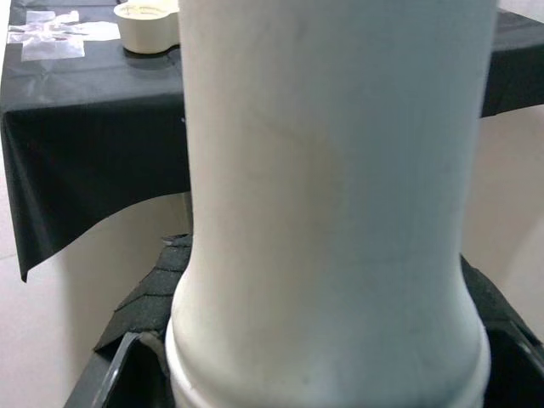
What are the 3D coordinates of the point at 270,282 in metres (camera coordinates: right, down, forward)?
(-0.001, 0.014, 0.061)

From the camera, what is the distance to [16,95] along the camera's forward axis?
33.6cm

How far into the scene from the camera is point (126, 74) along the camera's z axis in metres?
0.39

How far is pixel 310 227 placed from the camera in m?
0.06

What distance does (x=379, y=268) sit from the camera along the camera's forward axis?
0.06 metres

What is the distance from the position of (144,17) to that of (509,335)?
0.46 m

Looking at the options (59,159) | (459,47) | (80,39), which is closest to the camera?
(459,47)

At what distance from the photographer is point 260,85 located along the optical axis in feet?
0.18

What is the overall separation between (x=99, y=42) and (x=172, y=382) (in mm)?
501

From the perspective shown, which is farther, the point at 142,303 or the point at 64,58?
the point at 64,58

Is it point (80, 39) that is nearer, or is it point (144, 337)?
point (144, 337)

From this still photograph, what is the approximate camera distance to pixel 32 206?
350 mm

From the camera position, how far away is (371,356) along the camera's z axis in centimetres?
6.1

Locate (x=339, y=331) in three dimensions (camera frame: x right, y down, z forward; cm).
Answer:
(1.1, 2.3, 6.1)

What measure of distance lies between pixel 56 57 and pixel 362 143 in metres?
0.47

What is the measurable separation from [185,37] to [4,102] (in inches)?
14.29

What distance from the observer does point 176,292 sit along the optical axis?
70 millimetres

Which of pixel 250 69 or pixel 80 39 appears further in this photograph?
pixel 80 39

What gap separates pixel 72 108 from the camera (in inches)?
13.13

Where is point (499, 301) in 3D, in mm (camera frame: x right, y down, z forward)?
(45, 20, 69)

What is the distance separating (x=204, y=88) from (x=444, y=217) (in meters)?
0.05

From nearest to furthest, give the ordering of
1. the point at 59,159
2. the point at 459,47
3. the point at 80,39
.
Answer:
the point at 459,47, the point at 59,159, the point at 80,39
